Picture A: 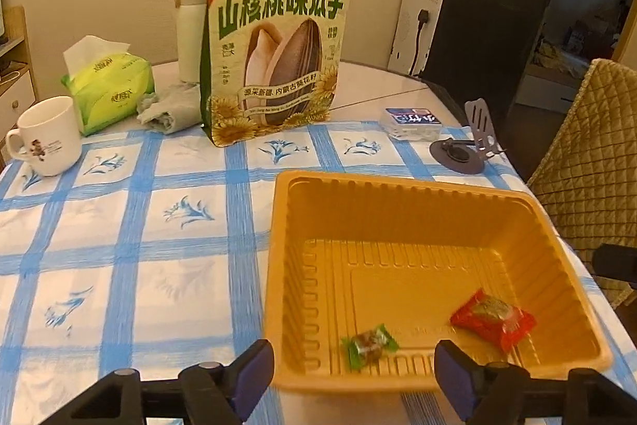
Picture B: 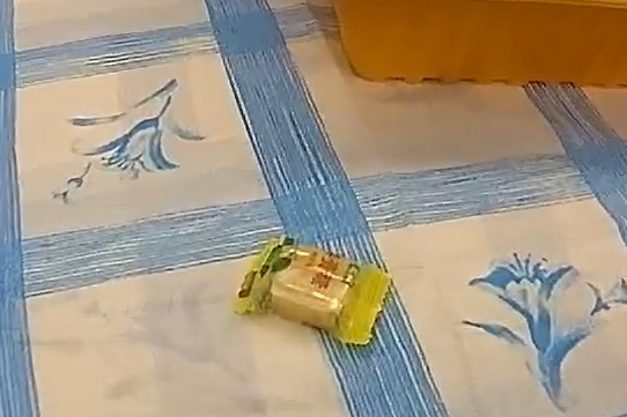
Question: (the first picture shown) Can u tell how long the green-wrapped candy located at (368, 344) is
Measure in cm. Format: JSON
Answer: {"value_cm": 4.1}

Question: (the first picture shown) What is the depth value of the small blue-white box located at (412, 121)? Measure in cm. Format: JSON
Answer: {"value_cm": 54.9}

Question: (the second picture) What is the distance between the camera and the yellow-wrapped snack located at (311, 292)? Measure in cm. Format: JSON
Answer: {"value_cm": 26.8}

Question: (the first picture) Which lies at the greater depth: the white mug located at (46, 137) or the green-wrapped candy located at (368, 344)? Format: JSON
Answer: {"value": "white mug"}

